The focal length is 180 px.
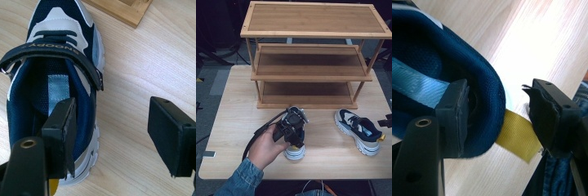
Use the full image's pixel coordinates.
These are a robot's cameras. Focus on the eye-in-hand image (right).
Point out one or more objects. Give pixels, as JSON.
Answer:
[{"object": "heel collar", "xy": [478, 82]}]

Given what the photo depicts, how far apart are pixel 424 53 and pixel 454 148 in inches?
3.71

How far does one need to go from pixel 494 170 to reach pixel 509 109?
0.229 feet

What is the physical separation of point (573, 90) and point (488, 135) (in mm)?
144

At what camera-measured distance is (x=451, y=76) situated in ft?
0.495

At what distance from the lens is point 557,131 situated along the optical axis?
80 millimetres

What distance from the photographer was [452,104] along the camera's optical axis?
0.079 metres

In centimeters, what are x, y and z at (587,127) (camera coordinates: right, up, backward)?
(3.8, -1.2, -7.0)

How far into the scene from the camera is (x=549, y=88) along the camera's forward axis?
0.097 metres

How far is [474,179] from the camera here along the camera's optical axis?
190mm

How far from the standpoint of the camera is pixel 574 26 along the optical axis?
21.6cm

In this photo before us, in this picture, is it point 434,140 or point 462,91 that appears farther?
point 462,91

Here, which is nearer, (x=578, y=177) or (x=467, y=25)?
(x=578, y=177)

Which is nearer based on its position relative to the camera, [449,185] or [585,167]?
[585,167]

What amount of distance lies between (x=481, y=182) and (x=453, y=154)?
12.6 cm

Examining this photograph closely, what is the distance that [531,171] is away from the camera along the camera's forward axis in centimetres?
20.5

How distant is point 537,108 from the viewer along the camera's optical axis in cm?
10.2

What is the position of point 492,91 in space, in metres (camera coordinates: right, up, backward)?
(0.002, 0.005, -0.123)
